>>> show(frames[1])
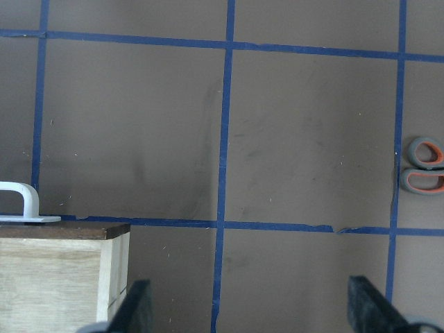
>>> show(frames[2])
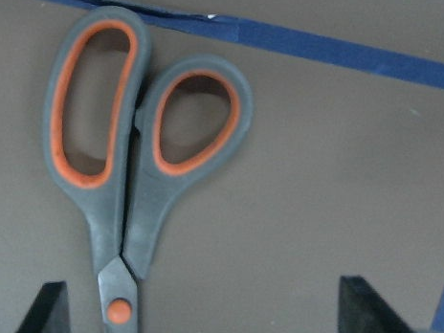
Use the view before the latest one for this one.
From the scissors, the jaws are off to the left as seen in the photo.
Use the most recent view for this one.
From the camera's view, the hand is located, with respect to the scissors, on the right.
